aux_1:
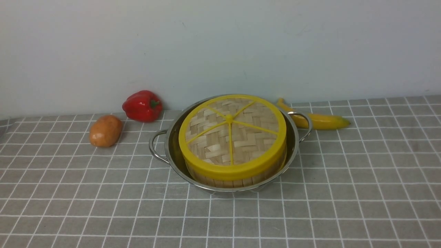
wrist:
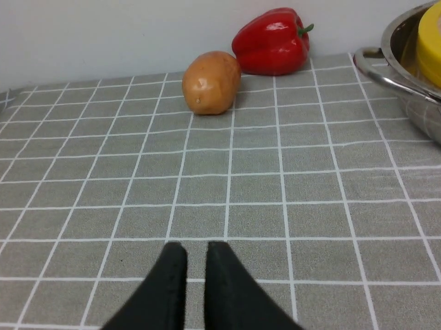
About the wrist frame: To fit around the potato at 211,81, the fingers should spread 64 mm.
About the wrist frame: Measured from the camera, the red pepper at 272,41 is 477 mm away.
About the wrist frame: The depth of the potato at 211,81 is 428 mm.
